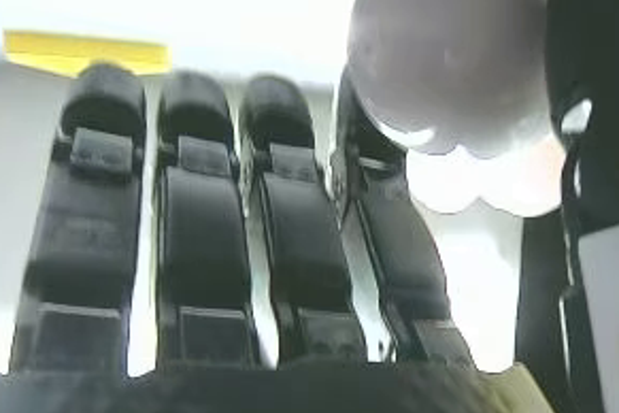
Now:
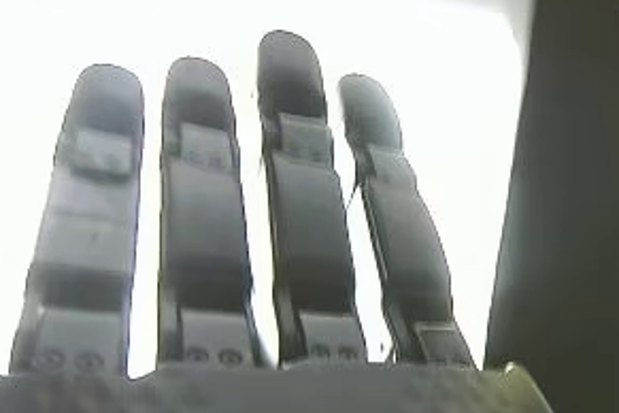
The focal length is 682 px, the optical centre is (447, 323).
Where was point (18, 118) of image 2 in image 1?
out of view
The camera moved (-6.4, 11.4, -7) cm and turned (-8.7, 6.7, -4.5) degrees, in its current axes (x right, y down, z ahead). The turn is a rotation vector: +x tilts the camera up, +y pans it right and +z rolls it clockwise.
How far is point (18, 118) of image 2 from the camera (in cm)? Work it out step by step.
Same point in image 1: out of view, so can't triangulate
Depth ≈ 34.5 cm
